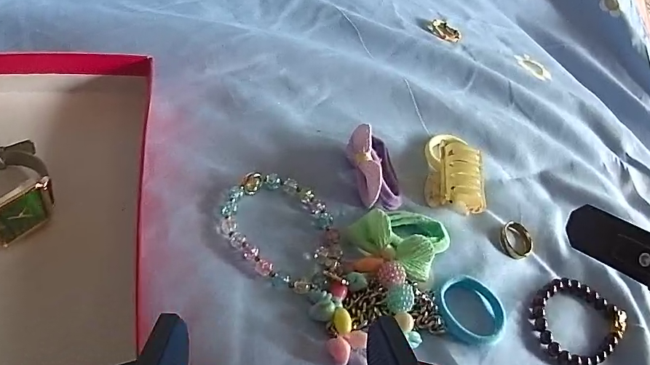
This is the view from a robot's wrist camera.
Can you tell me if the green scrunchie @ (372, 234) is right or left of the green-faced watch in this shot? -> right
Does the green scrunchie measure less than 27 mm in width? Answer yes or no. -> No
